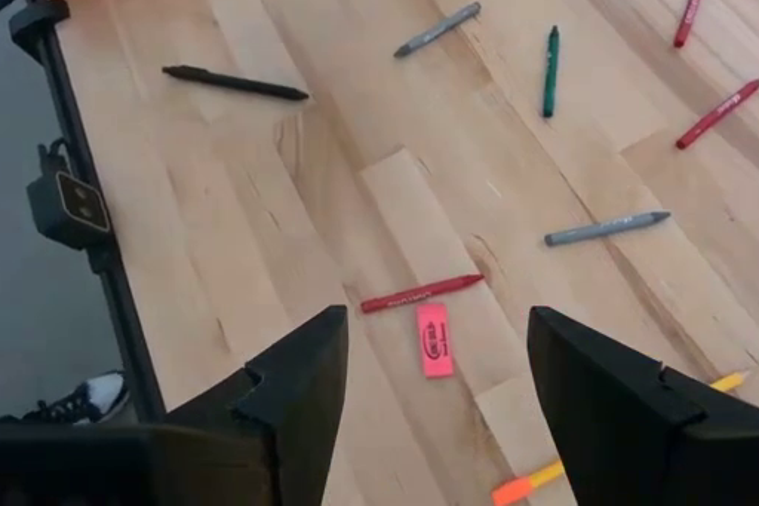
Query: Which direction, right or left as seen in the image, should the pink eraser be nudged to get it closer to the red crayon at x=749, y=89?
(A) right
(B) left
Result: A
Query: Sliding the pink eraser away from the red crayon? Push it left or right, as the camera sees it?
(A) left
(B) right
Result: A
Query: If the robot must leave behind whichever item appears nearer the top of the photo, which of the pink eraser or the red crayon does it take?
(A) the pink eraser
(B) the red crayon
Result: A
